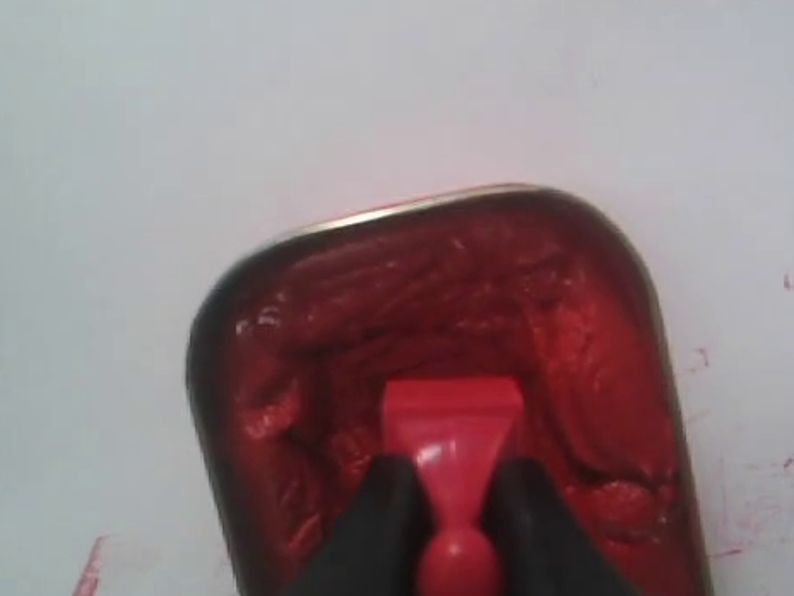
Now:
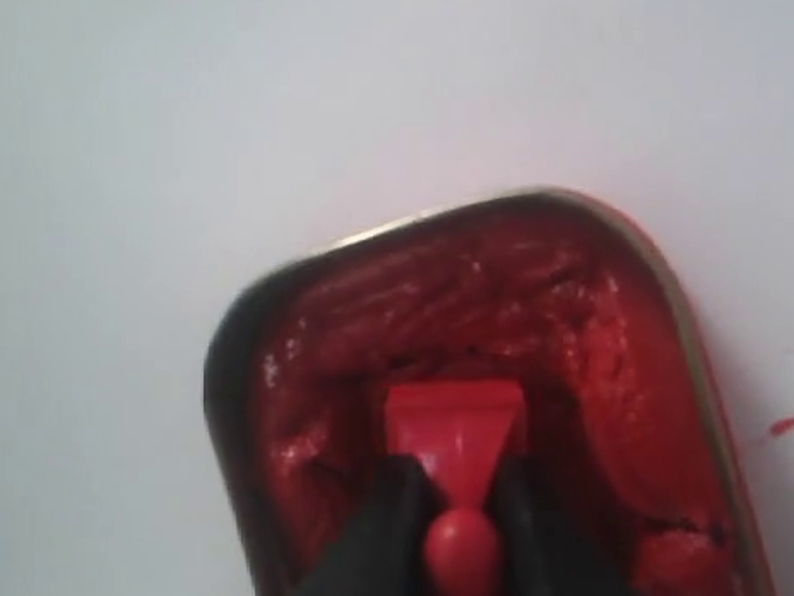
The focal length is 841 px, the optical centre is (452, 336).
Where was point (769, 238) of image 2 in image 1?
[683, 284]
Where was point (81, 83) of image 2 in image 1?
out of view
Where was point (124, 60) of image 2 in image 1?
out of view
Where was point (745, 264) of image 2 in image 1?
[661, 300]
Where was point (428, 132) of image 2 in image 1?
[422, 116]
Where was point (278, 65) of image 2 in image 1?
[283, 3]
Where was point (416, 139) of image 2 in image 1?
[409, 118]
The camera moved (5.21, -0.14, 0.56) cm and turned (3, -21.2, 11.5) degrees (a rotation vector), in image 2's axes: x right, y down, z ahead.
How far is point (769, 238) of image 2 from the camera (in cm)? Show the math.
Match in image 1: (683, 284)
Lens distortion: small
Without the rotation = (683, 284) rotated by (-3, 21.2, -11.5) degrees = (1057, 233)
Disparity in x = 1057 - 769 = 288 px
Pixels from centre = 1057 - 452 = 605 px
Depth = (focal length * move right - pixels from centre * move ahead) / disparity = (841 * 5.21 - 605 * 0.56) / 288 = (4381.61 - 338.8) / 288 = 4042.81 / 288 = 14.0 cm
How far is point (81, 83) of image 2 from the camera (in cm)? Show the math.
Match in image 1: out of view, so can't triangulate
Depth by eye ≈ 17.9 cm
